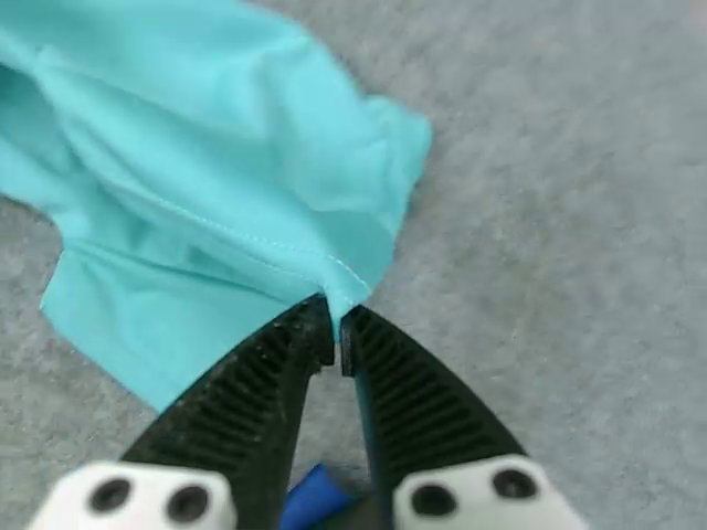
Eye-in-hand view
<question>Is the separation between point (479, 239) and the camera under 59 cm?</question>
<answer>yes</answer>
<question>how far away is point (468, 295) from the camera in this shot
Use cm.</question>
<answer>approximately 32.4 cm</answer>
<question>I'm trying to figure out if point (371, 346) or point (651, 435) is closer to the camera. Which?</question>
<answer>point (371, 346)</answer>
